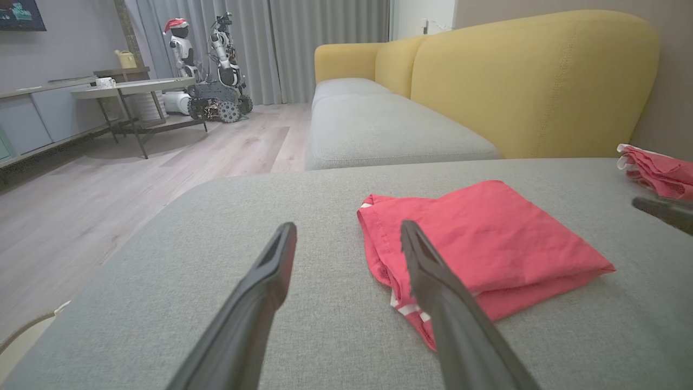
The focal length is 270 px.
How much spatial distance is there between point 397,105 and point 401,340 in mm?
1166

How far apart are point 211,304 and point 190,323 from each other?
24mm

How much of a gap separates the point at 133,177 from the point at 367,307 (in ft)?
5.83

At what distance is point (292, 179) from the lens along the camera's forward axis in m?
0.51

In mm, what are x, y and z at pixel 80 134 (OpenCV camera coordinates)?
(-1911, -523, 1812)

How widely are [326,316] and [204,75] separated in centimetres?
381.6

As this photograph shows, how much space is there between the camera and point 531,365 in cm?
20.4

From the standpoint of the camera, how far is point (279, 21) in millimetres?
3123

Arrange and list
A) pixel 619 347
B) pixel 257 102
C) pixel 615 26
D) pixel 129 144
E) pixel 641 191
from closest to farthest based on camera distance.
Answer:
pixel 619 347 < pixel 641 191 < pixel 615 26 < pixel 129 144 < pixel 257 102

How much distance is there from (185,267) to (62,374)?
0.13 m

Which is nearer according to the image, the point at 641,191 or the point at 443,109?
the point at 641,191

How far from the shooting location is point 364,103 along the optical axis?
124.2 cm

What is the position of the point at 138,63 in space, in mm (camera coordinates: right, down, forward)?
(-2062, -1424, 2534)

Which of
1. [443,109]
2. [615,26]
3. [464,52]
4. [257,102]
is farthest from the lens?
[257,102]

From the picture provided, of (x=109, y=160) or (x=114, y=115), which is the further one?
(x=114, y=115)

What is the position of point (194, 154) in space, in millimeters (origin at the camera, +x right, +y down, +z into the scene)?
(-1037, -357, 1794)

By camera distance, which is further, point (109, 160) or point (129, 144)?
point (129, 144)

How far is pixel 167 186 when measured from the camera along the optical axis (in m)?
1.38

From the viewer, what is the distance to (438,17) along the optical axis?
1.87 meters

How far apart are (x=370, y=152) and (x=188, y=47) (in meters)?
3.34

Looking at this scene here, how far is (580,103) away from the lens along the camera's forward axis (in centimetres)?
62.9

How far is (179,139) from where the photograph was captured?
213.4cm

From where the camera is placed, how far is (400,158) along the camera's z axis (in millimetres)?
715
